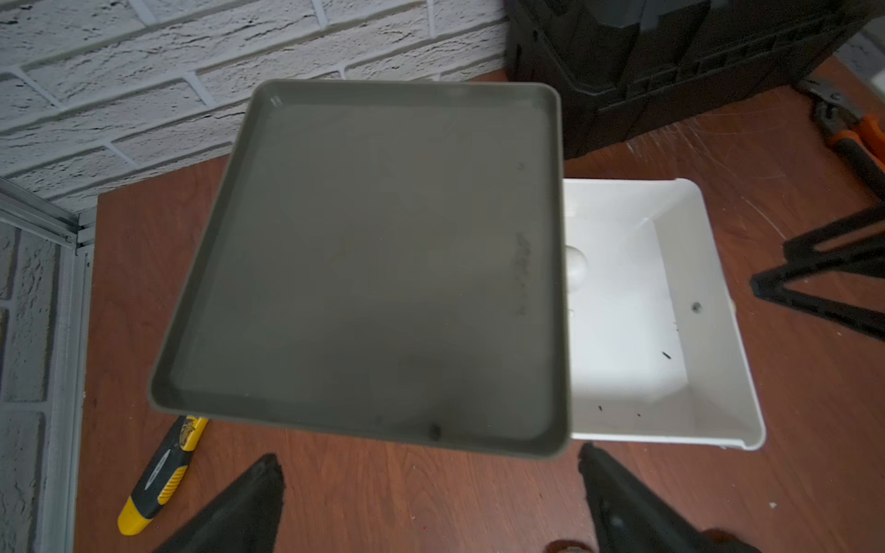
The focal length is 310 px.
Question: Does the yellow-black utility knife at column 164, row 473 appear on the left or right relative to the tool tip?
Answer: Left

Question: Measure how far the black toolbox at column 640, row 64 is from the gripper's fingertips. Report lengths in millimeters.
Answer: Roughly 390mm

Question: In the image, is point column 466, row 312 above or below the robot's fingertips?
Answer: Above

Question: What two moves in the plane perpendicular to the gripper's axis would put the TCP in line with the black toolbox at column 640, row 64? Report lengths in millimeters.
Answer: Right by 204mm, then up by 132mm

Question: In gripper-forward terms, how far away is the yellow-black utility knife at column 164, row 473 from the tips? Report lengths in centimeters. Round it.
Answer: Roughly 14cm

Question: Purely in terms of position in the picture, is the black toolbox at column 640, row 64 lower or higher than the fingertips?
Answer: Higher

